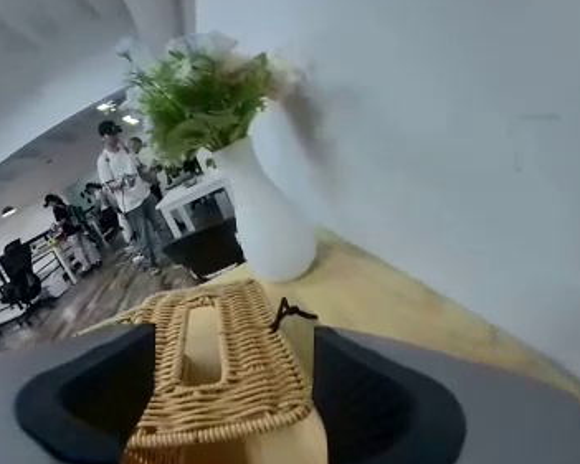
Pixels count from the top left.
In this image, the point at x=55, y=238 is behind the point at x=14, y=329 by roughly thirty-seven inches.
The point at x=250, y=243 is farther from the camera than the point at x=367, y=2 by eight inches.
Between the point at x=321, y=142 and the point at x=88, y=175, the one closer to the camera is the point at x=321, y=142.
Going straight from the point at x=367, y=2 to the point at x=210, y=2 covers seventeen inches.
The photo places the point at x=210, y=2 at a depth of fourteen inches.
